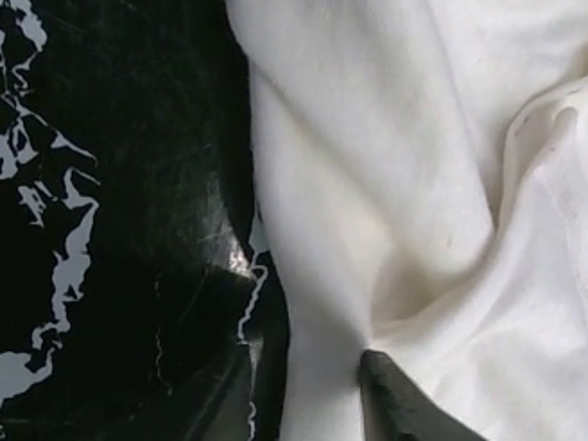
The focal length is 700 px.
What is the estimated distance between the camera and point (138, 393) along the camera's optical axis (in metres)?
0.14

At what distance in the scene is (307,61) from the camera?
4.93 inches

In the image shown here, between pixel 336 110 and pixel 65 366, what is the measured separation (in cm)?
6.9

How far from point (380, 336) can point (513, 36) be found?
0.08 metres

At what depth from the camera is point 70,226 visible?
12.3 cm

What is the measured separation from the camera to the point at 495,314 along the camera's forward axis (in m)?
0.16

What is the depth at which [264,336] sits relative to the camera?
15.4 centimetres

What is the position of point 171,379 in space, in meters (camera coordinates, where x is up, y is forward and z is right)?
(-0.033, 0.142, -0.025)

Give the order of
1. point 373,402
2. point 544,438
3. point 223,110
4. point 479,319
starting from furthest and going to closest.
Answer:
point 544,438
point 479,319
point 223,110
point 373,402

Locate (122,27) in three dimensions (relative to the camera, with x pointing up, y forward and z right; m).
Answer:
(0.032, 0.121, -0.029)

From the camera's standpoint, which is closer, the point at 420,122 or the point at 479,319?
the point at 420,122

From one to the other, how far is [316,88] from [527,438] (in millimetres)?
113

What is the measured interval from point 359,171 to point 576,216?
0.08m

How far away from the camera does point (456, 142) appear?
0.14 meters

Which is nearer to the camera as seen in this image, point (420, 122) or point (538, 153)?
point (420, 122)

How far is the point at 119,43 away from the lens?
12.1 cm

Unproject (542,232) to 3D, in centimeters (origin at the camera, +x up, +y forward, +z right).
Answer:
(-0.3, 16.7, 6.0)

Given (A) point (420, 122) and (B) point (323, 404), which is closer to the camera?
(A) point (420, 122)

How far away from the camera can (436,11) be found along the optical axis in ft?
0.49

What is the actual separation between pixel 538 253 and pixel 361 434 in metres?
0.06

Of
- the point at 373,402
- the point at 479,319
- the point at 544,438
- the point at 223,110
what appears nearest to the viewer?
the point at 373,402

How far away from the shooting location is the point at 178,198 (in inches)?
5.28

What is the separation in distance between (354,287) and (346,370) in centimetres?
1.9
